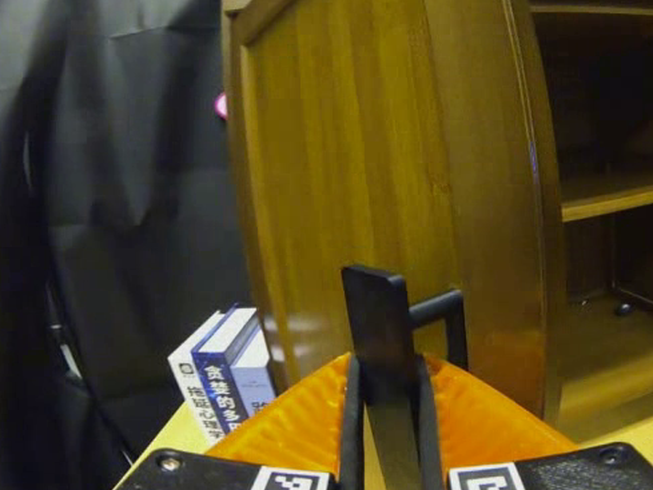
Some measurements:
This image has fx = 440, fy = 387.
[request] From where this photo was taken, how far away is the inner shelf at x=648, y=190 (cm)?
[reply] 35.1
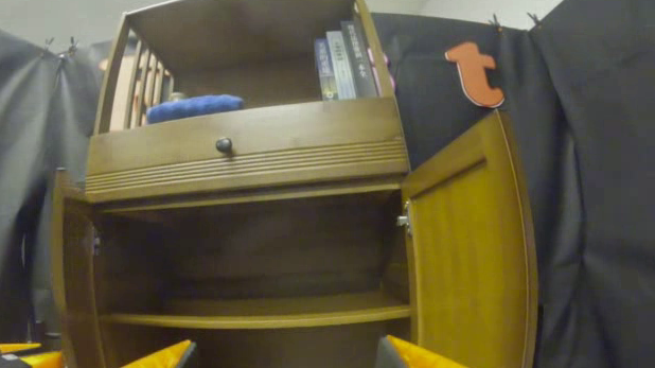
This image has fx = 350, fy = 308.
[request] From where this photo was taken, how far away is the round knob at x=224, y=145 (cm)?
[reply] 51.0
